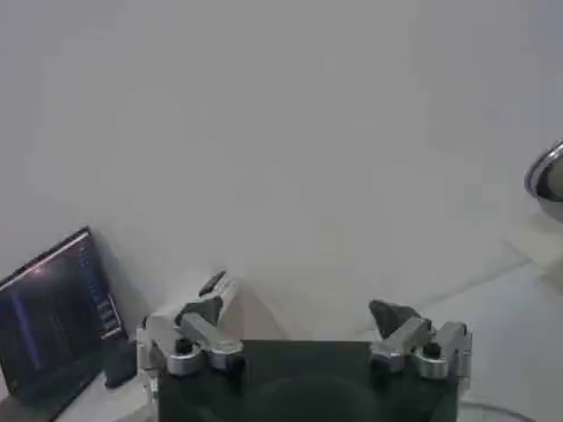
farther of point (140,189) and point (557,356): Point (140,189)
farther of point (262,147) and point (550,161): Point (262,147)
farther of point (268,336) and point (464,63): Point (268,336)
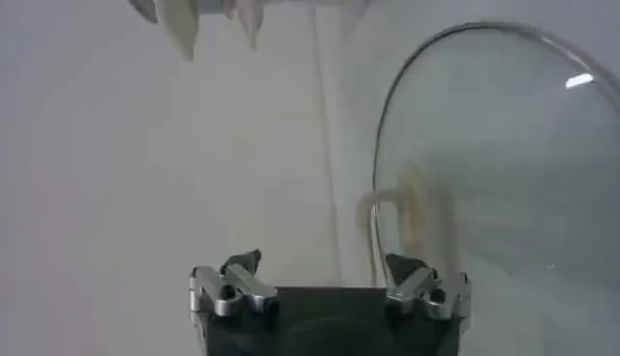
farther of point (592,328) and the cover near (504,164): The cover near (504,164)
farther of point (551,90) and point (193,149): Point (193,149)
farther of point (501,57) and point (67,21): Point (67,21)
